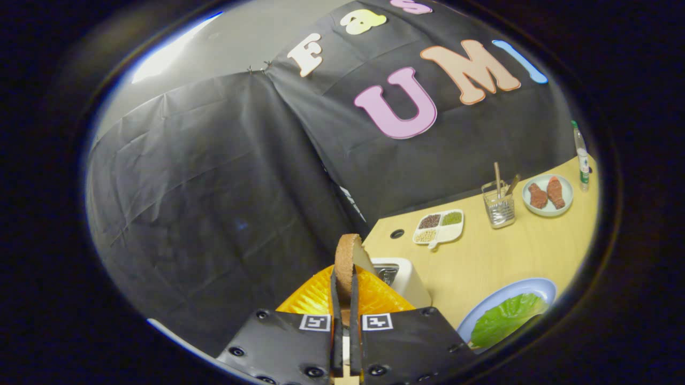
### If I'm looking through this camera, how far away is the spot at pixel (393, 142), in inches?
28.1 inches

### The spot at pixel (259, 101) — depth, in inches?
29.2 inches

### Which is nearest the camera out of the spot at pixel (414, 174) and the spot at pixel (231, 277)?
The spot at pixel (231, 277)

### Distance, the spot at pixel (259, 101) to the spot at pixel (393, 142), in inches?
30.4 inches

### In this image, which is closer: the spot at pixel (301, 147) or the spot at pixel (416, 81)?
The spot at pixel (416, 81)

